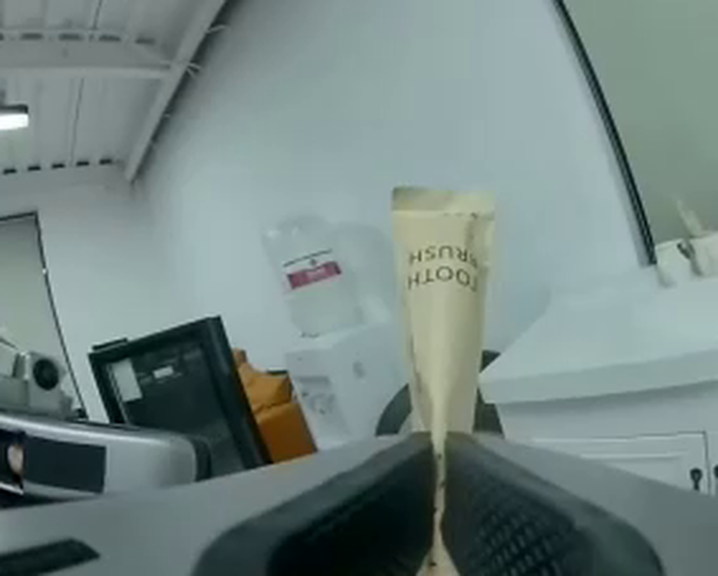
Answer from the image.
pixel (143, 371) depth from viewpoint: 108.5 centimeters.
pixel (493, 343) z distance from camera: 118.2 centimeters.
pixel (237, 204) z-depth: 221.7 centimeters.
